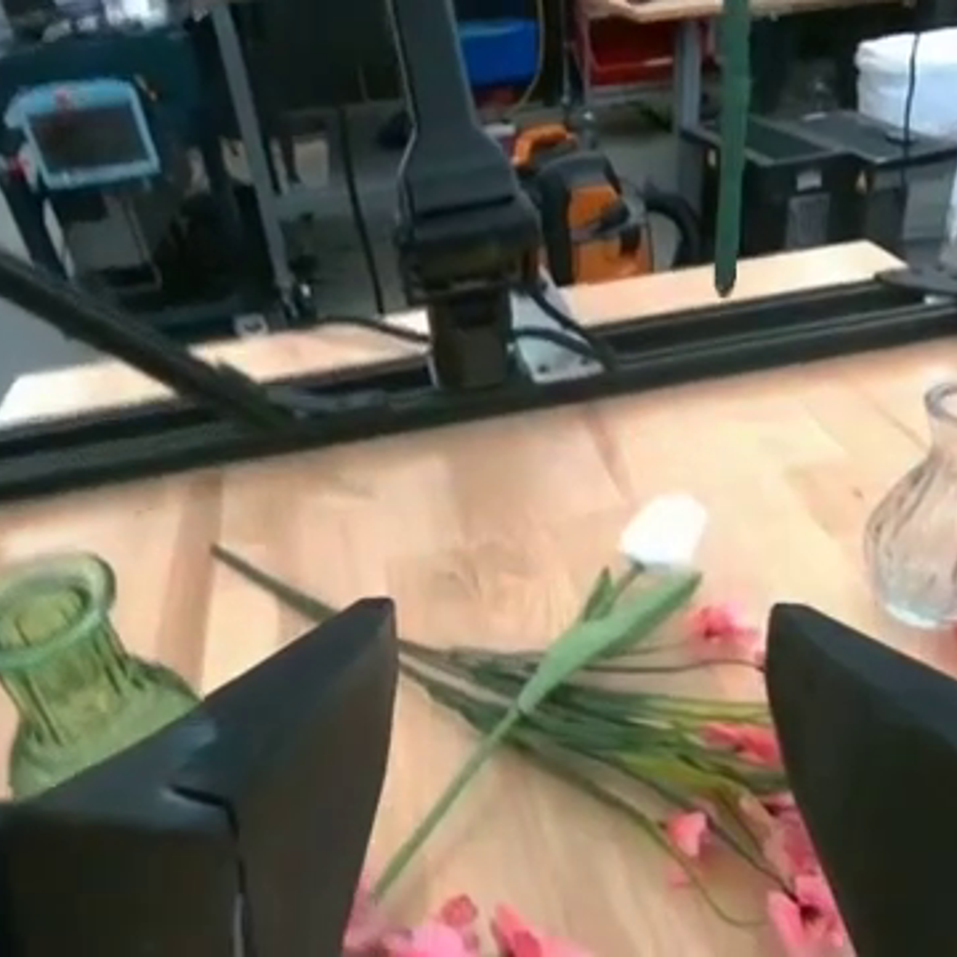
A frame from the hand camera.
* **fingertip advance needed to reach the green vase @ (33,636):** 13 cm
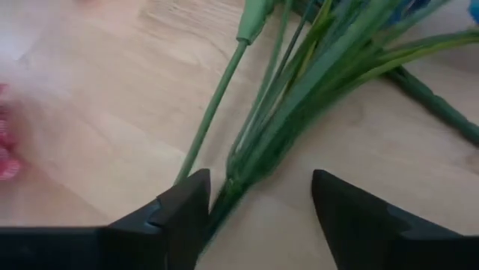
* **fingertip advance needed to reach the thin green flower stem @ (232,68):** 4 cm
